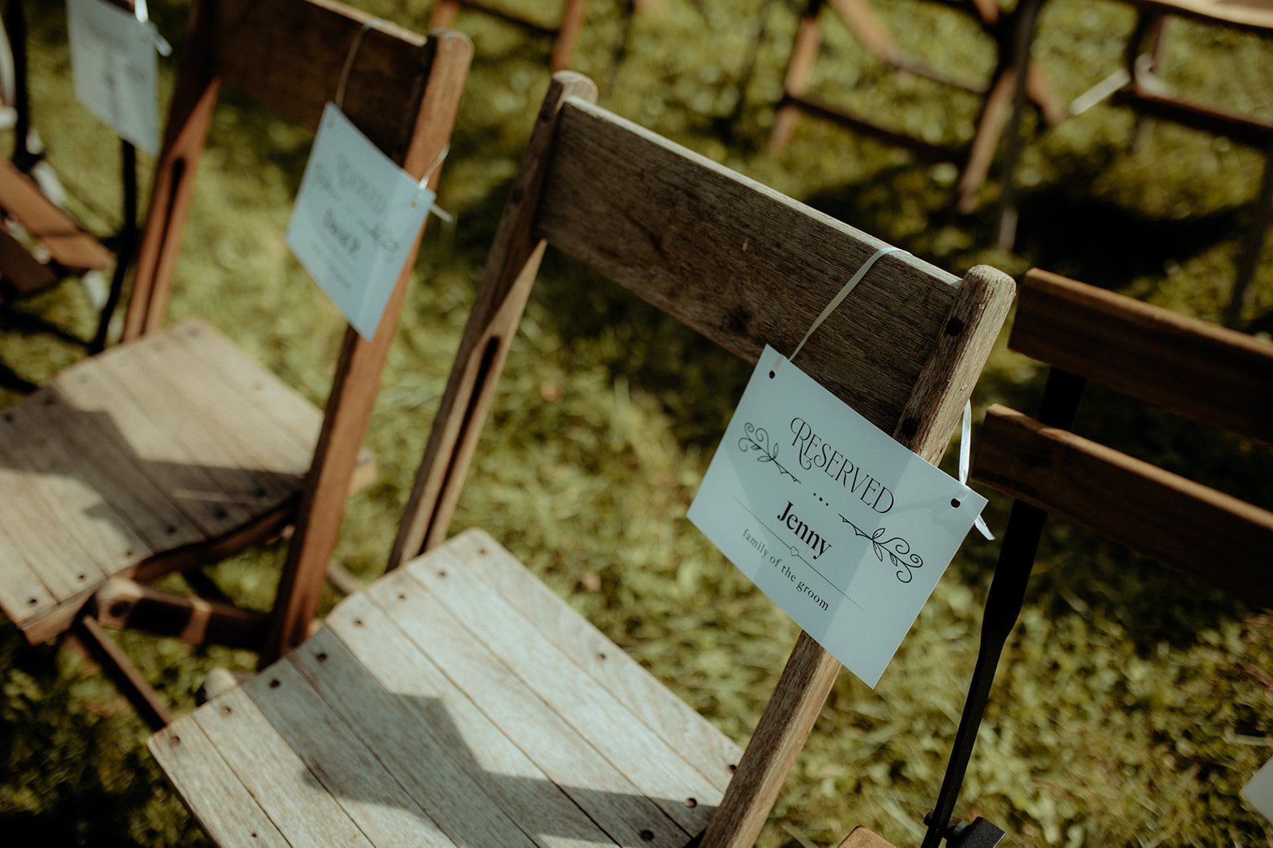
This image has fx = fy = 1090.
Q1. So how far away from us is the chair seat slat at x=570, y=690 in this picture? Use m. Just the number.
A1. 0.652

